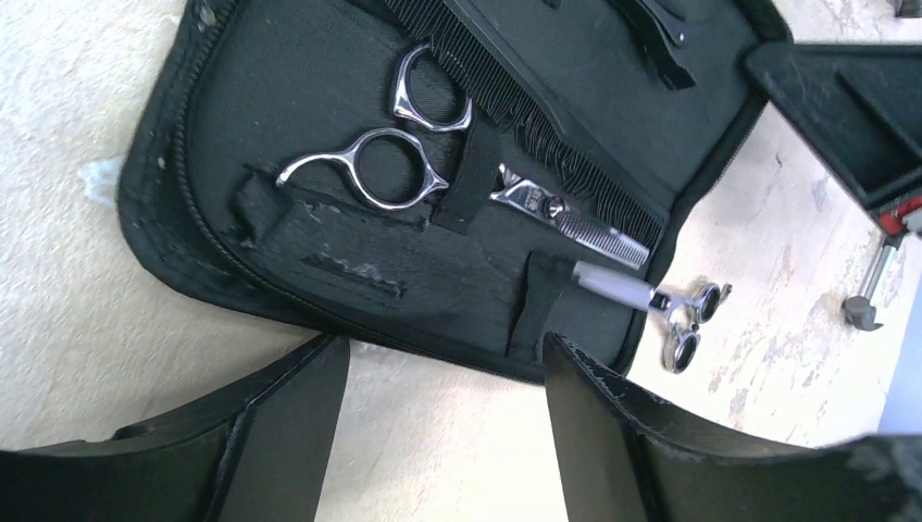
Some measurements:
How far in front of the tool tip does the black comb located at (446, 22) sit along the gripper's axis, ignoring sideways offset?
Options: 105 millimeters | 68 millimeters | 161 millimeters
68 millimeters
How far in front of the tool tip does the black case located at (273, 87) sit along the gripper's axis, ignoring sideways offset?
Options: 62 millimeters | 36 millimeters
36 millimeters
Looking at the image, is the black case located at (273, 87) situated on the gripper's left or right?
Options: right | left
left
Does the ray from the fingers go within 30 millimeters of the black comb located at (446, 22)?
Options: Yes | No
No
